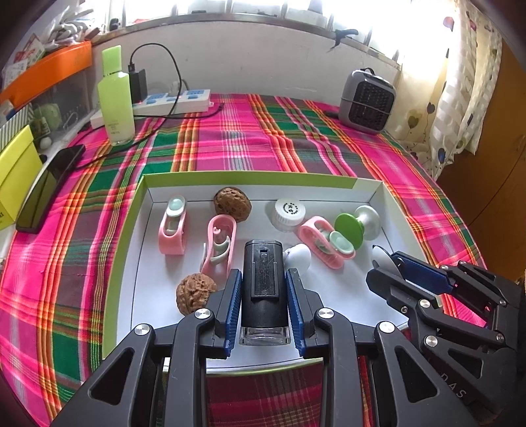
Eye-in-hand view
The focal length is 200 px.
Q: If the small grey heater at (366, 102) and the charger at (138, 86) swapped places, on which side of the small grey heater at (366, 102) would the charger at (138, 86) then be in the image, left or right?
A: right
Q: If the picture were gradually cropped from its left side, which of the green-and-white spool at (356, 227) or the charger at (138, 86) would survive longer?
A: the green-and-white spool
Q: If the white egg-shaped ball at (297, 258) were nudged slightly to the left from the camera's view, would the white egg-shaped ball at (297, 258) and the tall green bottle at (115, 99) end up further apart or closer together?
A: closer together
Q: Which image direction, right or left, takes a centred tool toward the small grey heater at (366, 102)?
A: right
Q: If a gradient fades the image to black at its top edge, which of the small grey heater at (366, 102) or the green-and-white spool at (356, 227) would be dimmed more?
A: the small grey heater
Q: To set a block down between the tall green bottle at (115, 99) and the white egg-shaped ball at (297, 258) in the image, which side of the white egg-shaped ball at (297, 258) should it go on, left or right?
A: left
